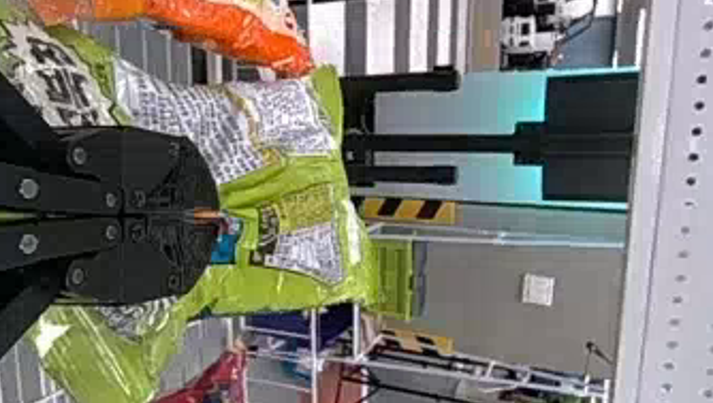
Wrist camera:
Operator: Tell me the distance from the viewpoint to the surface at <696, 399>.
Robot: The surface at <696, 399> sits 30.2 centimetres from the camera.
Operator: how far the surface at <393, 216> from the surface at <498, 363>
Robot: Between the surface at <393, 216> and the surface at <498, 363>, the distance is 80.8 centimetres.
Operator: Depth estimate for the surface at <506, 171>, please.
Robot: The surface at <506, 171> is at a depth of 192.3 centimetres.
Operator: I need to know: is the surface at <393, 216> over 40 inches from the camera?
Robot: Yes
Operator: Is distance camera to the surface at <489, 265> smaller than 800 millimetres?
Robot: No
